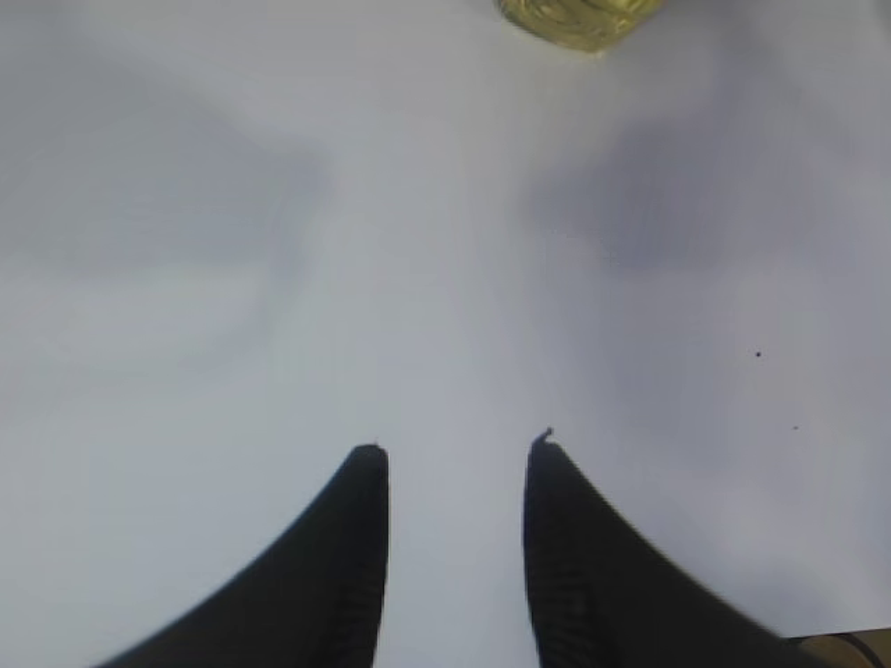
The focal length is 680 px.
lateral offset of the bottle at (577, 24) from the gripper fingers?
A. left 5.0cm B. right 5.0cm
B
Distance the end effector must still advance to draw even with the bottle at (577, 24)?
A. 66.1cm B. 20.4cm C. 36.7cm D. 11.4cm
B
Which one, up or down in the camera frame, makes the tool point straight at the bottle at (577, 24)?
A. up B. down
A
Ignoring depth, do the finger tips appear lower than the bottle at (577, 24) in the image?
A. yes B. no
A
